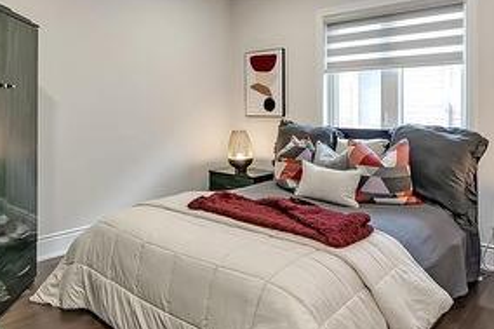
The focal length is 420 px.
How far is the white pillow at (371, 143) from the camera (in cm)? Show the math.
Edge pixels: (336, 143), (386, 148)
Physical size ≈ 36.8 cm
Size in pixels = √((386 - 336)² + (148 - 143)²) = 50 px
Distance from the camera = focal length × physical size / size in pixels = 420 × 36.8 / 50 = 309.1 cm
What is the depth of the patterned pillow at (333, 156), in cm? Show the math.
Edge pixels: (314, 152), (348, 163)
Physical size ≈ 26.0 cm
Size in pixels = √((348 - 314)² + (163 - 152)²) = 36 px
Distance from the camera = focal length × physical size / size in pixels = 420 × 26.0 / 36 = 303.3 cm
